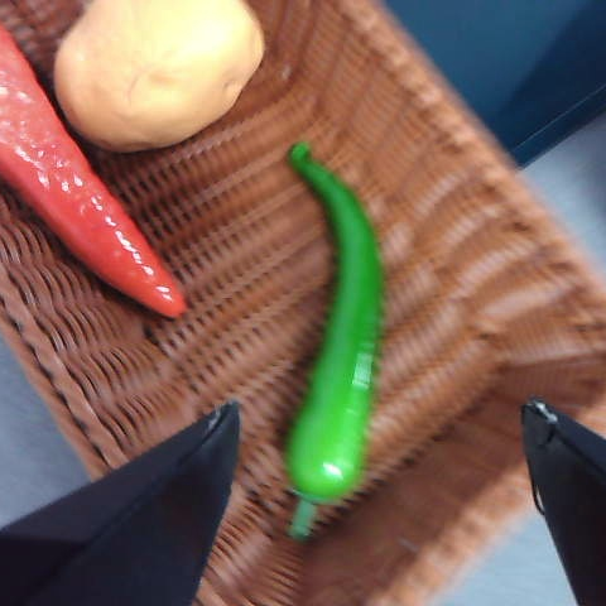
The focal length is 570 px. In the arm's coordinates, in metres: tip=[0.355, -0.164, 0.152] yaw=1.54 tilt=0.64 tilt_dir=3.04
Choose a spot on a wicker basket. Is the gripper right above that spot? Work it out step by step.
Wicker basket: pixel (475, 317)
Spot straight below the gripper: (370, 440)
Gap right in the image: about 0.050 m
Gap up in the image: about 0.059 m
Image right, in the arm's axes = (cos(yaw), sin(yaw)) = (cos(1.54), sin(1.54)) = (0.031, 1.000)
Image up, in the arm's axes = (-sin(yaw), cos(yaw)) = (-1.000, 0.031)
Move = gap right * image right + gap up * image up = 0.050 * (0.031, 1.000) + 0.059 * (-1.000, 0.031) = (-0.057, 0.052) m
Goal = tip + move = (0.355, -0.164) + (-0.057, 0.052) = (0.298, -0.112) m
Distance to move = sqrt((-0.057)^2 + 0.052^2) = 0.077 m
Lined up (within 0.02 m)? 0.077 >= 0.02, so no
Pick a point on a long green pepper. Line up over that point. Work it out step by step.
Long green pepper: pixel (342, 350)
Spot straight below the gripper: (370, 440)
Gap right in the image: about -0.012 m
Gap up in the image: about 0.037 m
Image right, in the arm's axes = (cos(yaw), sin(yaw)) = (cos(1.54), sin(1.54)) = (0.031, 1.000)
Image up, in the arm's axes = (-sin(yaw), cos(yaw)) = (-1.000, 0.031)
Move = gap right * image right + gap up * image up = -0.012 * (0.031, 1.000) + 0.037 * (-1.000, 0.031) = (-0.037, -0.011) m
Goal = tip + move = (0.355, -0.164) + (-0.037, -0.011) = (0.318, -0.175) m
Distance to move = sqrt((-0.037)^2 + (-0.011)^2) = 0.039 m
Lined up before the move (within 0.02 m)? 0.039 >= 0.02, so no
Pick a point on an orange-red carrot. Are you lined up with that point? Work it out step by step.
Orange-red carrot: pixel (65, 177)
Spot straight below the gripper: (370, 440)
Gap right in the image: about -0.124 m
Gap up in the image: about 0.103 m
Image right, in the arm's axes = (cos(yaw), sin(yaw)) = (cos(1.54), sin(1.54)) = (0.031, 1.000)
Image up, in the arm's axes = (-sin(yaw), cos(yaw)) = (-1.000, 0.031)
Move = gap right * image right + gap up * image up = -0.124 * (0.031, 1.000) + 0.103 * (-1.000, 0.031) = (-0.107, -0.121) m
Goal = tip + move = (0.355, -0.164) + (-0.107, -0.121) = (0.248, -0.285) m
Distance to move = sqrt((-0.107)^2 + (-0.121)^2) = 0.162 m
Lined up (within 0.02 m)? 0.162 >= 0.02, so no
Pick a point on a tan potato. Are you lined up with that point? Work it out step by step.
Tan potato: pixel (153, 65)
Spot straight below the gripper: (370, 440)
Gap right in the image: about -0.091 m
Gap up in the image: about 0.148 m
Image right, in the arm's axes = (cos(yaw), sin(yaw)) = (cos(1.54), sin(1.54)) = (0.031, 1.000)
Image up, in the arm's axes = (-sin(yaw), cos(yaw)) = (-1.000, 0.031)
Move = gap right * image right + gap up * image up = -0.091 * (0.031, 1.000) + 0.148 * (-1.000, 0.031) = (-0.151, -0.086) m
Goal = tip + move = (0.355, -0.164) + (-0.151, -0.086) = (0.204, -0.250) m
Distance to move = sqrt((-0.151)^2 + (-0.086)^2) = 0.174 m
Lined up (within 0.02 m)? 0.174 >= 0.02, so no
